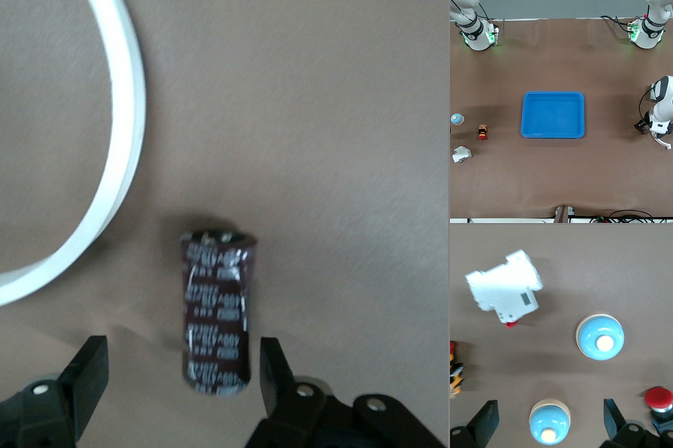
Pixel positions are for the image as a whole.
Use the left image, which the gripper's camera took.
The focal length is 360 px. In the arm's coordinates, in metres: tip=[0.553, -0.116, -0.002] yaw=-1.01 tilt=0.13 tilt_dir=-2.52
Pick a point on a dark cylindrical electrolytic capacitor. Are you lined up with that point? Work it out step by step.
Dark cylindrical electrolytic capacitor: pixel (219, 310)
Spot straight below the gripper: (183, 356)
Gap right in the picture ≈ 0.017 m
Gap up in the picture ≈ 0.036 m
Picture right, in the arm's axes = (cos(yaw), sin(yaw)) = (cos(-1.01), sin(-1.01)) = (0.532, -0.847)
Picture up, in the arm's axes = (-sin(yaw), cos(yaw)) = (0.847, 0.532)
Move = gap right · picture right + gap up · picture up = 0.017 · (0.532, -0.847) + 0.036 · (0.847, 0.532) = (0.040, 0.005) m
New position = tip + move = (0.553, -0.116) + (0.040, 0.005) = (0.593, -0.111) m
Distance to move = √(0.040² + 0.005²) = 0.040 m
Lined up (within 0.02 m)? 0.040 ≥ 0.02, so no
